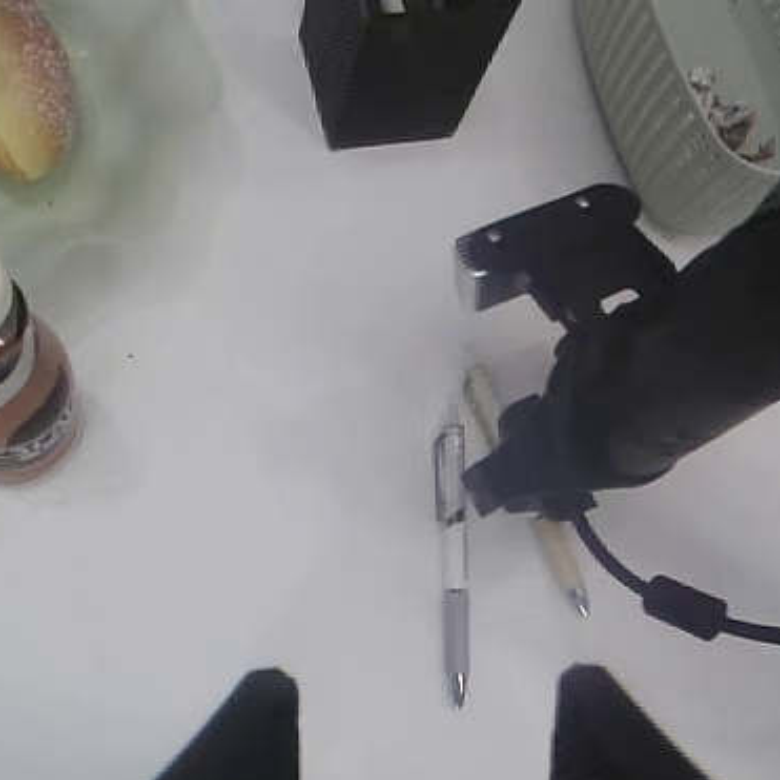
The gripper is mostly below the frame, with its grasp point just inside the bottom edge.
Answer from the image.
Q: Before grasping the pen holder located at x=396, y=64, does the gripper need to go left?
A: yes
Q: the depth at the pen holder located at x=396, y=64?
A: approximately 48.4 cm
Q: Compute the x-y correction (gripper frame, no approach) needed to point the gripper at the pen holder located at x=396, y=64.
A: 1.1 cm left, 7.6 cm up
